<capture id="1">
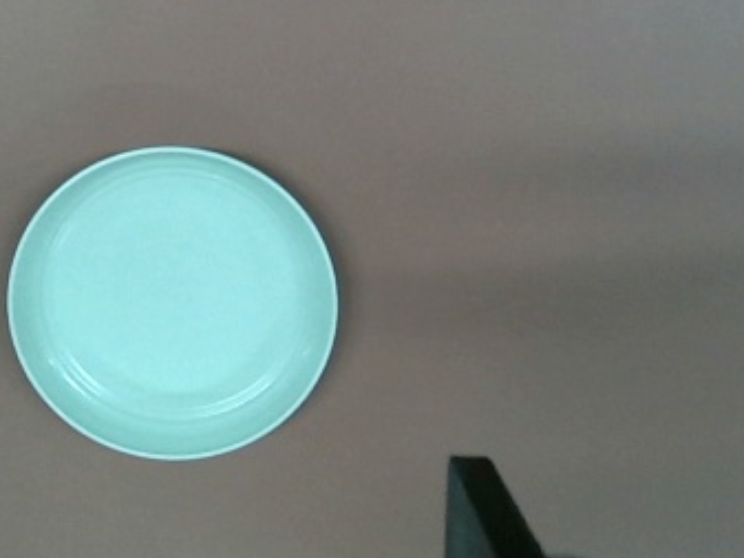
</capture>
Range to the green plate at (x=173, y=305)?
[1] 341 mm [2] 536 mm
[2]
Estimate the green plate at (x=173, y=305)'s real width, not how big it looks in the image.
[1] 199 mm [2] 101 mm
[1]
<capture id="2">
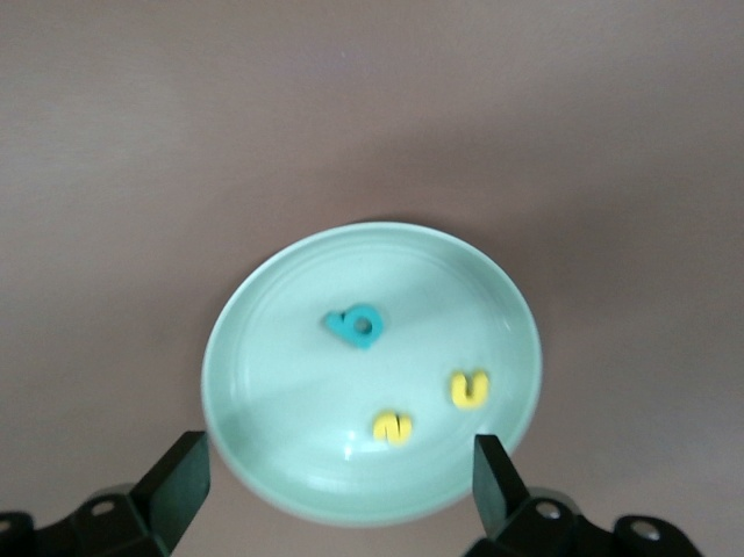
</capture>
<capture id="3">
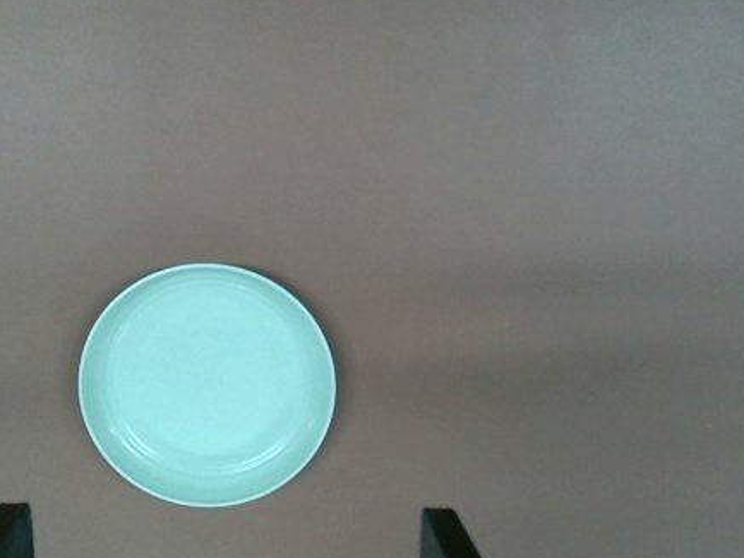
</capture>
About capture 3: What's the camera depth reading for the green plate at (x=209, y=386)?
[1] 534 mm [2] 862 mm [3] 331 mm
[1]
